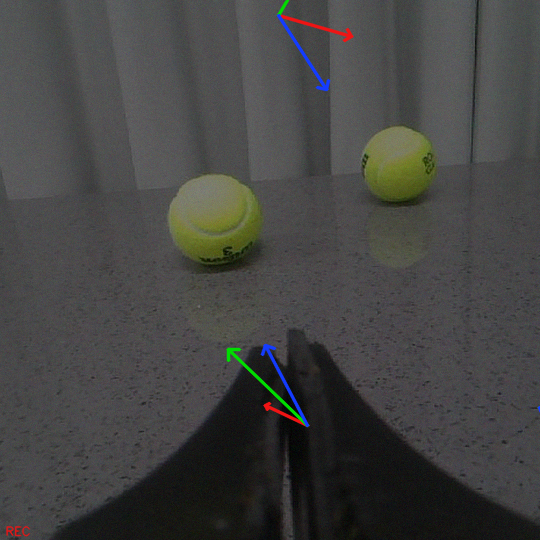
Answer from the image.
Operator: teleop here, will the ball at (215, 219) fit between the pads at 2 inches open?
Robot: No
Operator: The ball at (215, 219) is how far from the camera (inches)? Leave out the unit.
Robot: 15.6
